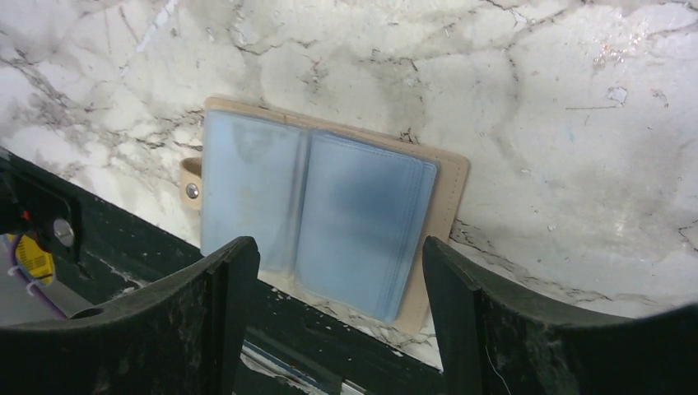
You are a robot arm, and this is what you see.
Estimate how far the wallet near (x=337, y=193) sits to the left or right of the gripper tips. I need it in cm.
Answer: left by 0.2
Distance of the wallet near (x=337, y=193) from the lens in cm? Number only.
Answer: 19.5
